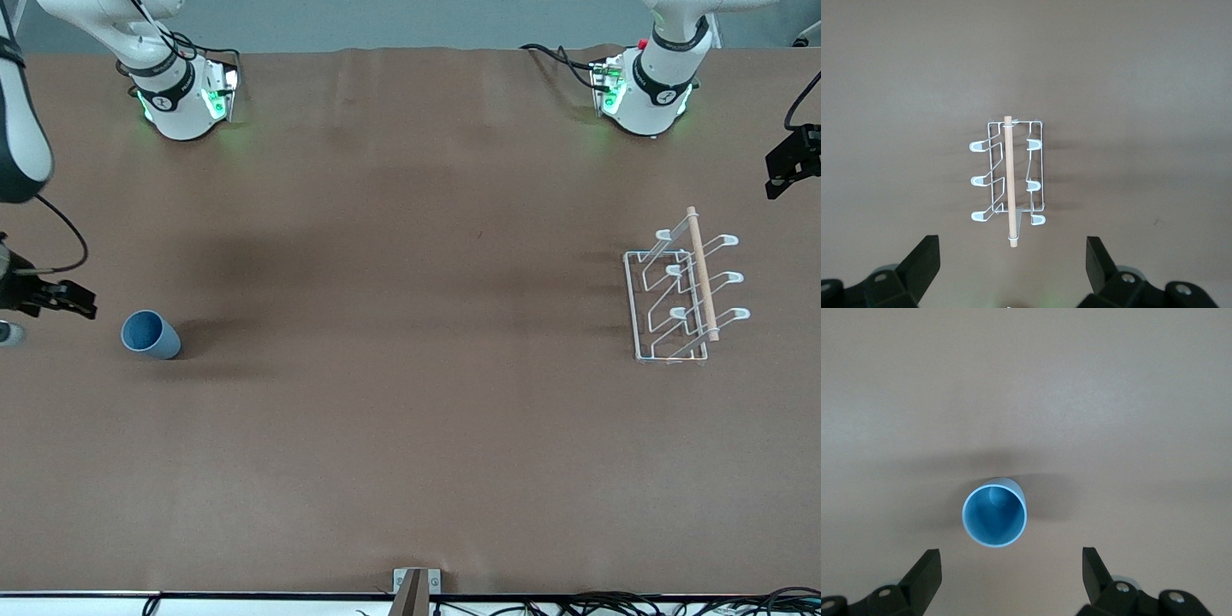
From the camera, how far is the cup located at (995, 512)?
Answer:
0.388 meters
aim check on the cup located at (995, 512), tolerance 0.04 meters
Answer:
no
